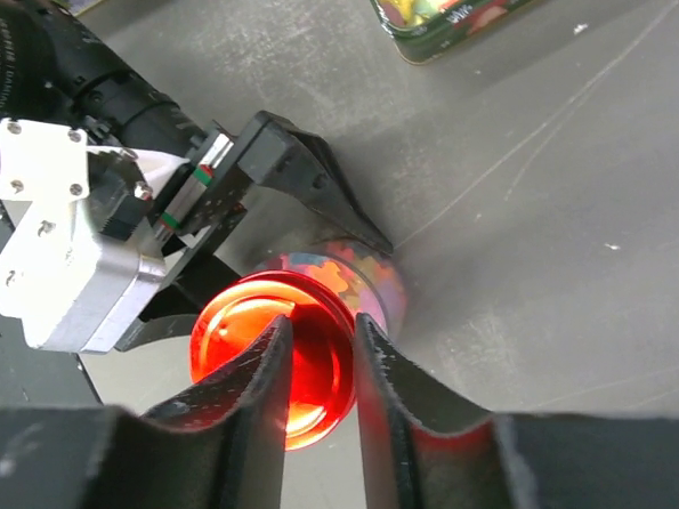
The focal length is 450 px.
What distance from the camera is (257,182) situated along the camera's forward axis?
0.17 metres

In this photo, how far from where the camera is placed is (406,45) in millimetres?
218

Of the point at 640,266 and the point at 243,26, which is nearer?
the point at 640,266

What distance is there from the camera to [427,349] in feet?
0.90

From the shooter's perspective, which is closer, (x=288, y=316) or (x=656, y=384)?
(x=288, y=316)

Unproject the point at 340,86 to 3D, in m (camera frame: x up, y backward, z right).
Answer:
(0.099, -0.265, 0.001)

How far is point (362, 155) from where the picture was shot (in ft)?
0.88

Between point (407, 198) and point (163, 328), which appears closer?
point (163, 328)

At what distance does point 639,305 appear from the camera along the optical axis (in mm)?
238

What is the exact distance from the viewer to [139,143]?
198mm

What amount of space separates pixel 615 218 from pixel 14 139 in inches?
10.20

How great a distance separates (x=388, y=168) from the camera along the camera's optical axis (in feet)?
0.87

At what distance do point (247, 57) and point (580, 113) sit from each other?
0.636ft

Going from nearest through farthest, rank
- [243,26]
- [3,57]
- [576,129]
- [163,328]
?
[3,57]
[163,328]
[576,129]
[243,26]

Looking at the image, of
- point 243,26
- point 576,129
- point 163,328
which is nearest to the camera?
point 163,328

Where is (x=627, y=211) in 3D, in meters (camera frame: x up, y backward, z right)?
(0.022, -0.234, 0.151)

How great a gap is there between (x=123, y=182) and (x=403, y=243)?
17.6 cm

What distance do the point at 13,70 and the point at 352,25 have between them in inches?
6.79

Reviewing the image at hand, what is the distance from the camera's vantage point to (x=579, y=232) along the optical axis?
0.24 metres

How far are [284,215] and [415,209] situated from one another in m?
0.08

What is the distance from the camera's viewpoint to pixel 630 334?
0.24 metres

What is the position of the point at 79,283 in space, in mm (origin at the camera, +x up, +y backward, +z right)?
(-8, -123, -73)

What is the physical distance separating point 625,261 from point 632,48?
10.7 cm
